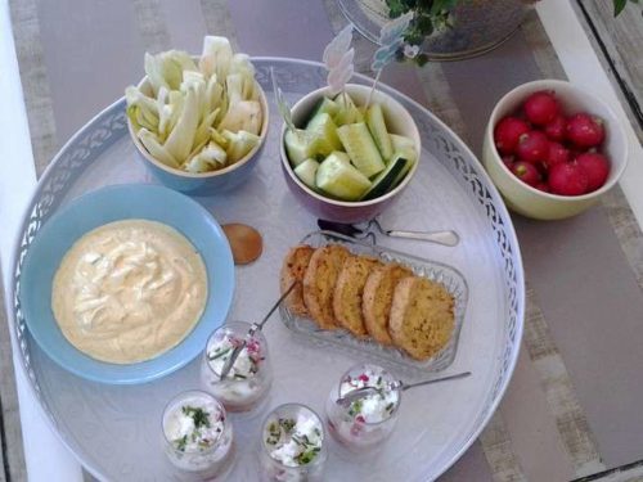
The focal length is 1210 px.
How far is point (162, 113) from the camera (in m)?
1.067
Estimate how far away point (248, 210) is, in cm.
114.2
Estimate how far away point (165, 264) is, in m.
1.087
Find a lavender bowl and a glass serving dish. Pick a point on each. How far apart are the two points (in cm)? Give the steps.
Lavender bowl: pixel (350, 207), depth ≈ 106.9 cm
Glass serving dish: pixel (371, 345), depth ≈ 107.6 cm
Offset in the image plane ≈ 12.3 cm
Depth offset = 107.6 - 106.9 = 0.7 cm
Total distance = √(offset in the image plane² + depth offset²) = √(12.3² + 0.7²) = 12.3 cm
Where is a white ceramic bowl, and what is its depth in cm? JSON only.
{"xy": [534, 196], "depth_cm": 111.7}
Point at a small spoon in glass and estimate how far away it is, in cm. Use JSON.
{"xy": [394, 386], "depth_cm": 102.6}
